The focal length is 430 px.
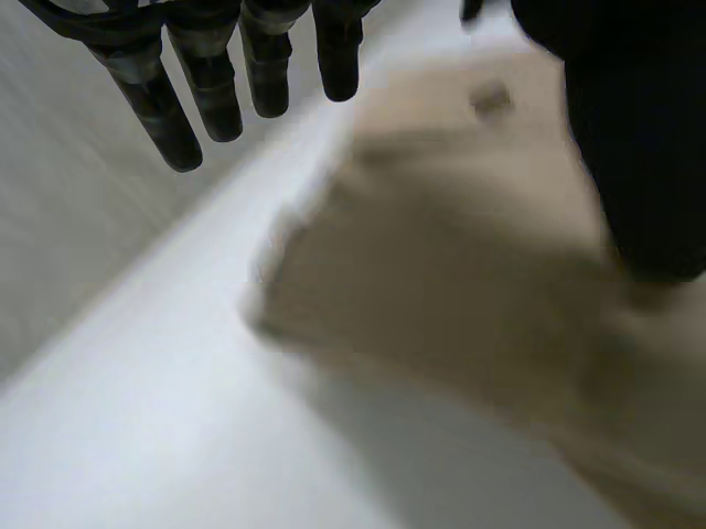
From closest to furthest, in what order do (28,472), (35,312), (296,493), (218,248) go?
(296,493)
(28,472)
(218,248)
(35,312)

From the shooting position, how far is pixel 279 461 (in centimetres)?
20.7

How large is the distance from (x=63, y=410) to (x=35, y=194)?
0.940ft

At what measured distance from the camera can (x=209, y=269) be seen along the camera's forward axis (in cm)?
40.2

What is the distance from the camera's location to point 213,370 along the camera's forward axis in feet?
0.911

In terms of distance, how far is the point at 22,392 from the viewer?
448mm

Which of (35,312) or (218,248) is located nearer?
(218,248)

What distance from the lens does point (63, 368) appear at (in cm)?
43.1

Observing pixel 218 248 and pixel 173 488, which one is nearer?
pixel 173 488

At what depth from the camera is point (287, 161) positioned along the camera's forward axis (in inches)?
19.94

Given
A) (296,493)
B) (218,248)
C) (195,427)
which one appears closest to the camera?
(296,493)

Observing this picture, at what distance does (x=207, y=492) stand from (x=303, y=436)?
0.052 m

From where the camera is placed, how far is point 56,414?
357 millimetres

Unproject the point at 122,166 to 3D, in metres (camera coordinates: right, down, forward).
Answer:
(-0.298, -0.131, 0.555)

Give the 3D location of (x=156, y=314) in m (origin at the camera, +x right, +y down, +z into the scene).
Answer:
(-0.182, 0.043, 0.396)

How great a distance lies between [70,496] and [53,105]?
447 mm

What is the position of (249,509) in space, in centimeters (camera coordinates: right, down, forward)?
(-4.6, 10.8, 19.1)

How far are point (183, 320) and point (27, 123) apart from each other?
340 millimetres

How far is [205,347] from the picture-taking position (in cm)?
30.3

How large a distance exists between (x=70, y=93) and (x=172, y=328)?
355 millimetres

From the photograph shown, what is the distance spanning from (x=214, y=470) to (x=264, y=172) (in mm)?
385

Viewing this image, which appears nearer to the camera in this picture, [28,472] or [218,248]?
[28,472]

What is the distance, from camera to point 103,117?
53.3 cm
